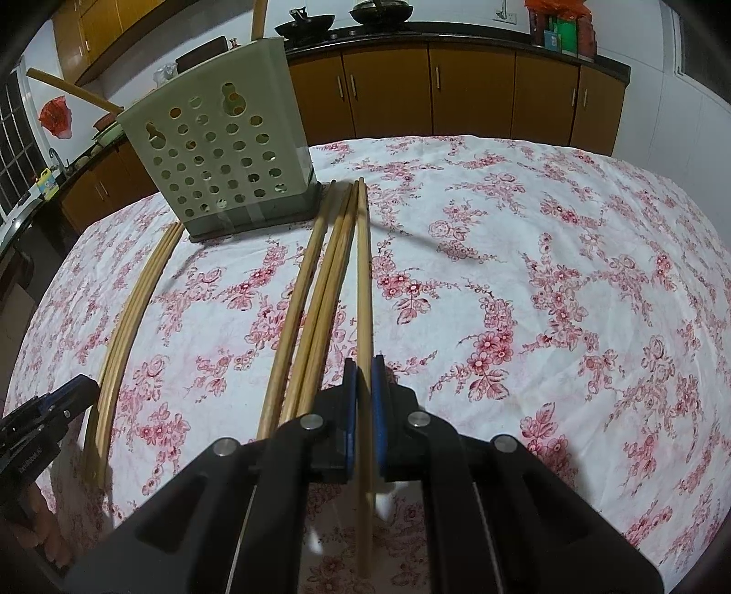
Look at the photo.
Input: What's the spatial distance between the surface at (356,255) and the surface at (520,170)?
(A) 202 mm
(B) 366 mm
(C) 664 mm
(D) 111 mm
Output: A
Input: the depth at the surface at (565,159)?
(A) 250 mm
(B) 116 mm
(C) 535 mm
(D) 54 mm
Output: A
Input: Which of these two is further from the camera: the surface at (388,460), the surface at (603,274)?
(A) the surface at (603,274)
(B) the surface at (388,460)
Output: A
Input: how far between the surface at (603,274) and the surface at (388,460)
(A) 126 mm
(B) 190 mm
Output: B
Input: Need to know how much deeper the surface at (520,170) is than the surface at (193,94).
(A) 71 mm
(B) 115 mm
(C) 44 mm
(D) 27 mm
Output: B
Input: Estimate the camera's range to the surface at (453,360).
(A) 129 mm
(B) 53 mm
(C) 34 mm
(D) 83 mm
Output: A
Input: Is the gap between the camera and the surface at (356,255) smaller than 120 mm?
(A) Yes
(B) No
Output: B
